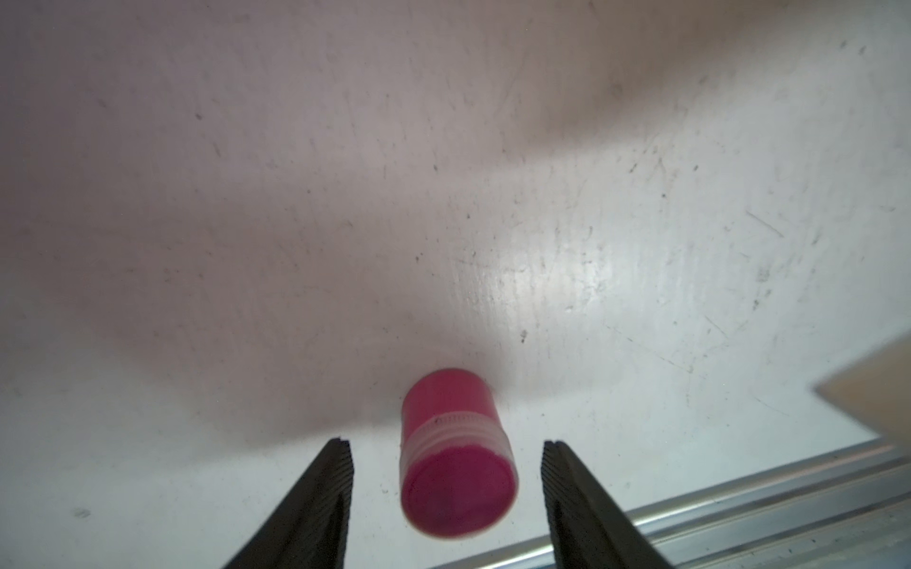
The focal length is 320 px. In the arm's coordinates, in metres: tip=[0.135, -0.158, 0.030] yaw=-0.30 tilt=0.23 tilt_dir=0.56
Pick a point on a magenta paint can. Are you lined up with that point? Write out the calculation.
Magenta paint can: pixel (456, 457)
Where the gripper would land: (457, 459)
Offset right in the picture ≈ -0.001 m
Offset up in the picture ≈ 0.009 m
Picture right, in the arm's axes = (cos(yaw), sin(yaw)) = (cos(-0.30), sin(-0.30)) = (0.955, -0.296)
Picture up, in the arm's axes = (-sin(yaw), cos(yaw)) = (0.296, 0.955)
Move = offset right × picture right + offset up × picture up = -0.001 × (0.955, -0.296) + 0.009 × (0.296, 0.955) = (0.002, 0.009) m
Goal = tip + move = (0.135, -0.158) + (0.002, 0.009) = (0.137, -0.149) m
Distance to move = √(0.002² + 0.009²) = 0.009 m
Lined up (within 0.02 m)? 0.009 < 0.02, so yes
